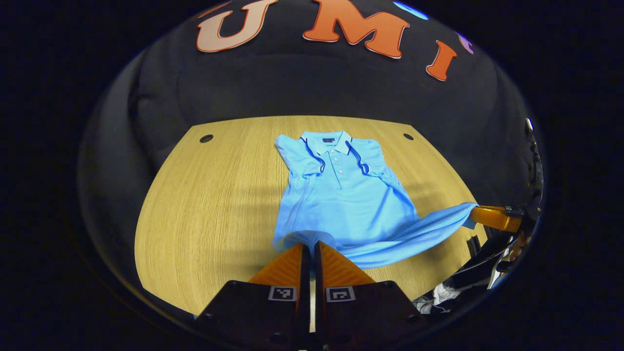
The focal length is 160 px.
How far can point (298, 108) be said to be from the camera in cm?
57.1

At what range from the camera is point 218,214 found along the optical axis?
11.31 inches

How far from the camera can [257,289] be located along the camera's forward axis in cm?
5.9

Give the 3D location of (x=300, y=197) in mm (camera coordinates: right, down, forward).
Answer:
(-24, 41, 335)

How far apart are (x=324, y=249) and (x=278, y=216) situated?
19.7 centimetres

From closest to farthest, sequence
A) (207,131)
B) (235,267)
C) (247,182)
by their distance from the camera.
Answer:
(235,267) → (247,182) → (207,131)

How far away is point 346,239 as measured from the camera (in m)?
0.28

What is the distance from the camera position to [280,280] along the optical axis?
74mm

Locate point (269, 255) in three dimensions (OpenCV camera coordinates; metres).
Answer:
(-0.076, 0.155, 0.245)

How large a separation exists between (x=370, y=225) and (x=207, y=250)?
33.9 cm

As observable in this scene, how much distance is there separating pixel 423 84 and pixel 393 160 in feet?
1.43

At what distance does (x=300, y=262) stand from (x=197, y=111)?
0.74 meters

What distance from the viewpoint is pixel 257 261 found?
0.763 feet

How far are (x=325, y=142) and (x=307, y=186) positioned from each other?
0.712ft

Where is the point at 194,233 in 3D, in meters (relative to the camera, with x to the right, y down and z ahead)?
(-0.250, 0.128, 0.244)

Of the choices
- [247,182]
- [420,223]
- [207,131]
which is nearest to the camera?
[420,223]

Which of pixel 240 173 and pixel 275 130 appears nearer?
pixel 240 173

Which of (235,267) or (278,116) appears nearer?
(235,267)

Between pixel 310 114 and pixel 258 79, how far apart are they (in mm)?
283

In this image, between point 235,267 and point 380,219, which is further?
point 380,219

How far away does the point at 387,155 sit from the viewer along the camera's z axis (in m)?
0.49

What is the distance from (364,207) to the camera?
1.084 feet

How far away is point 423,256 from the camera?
0.24 metres
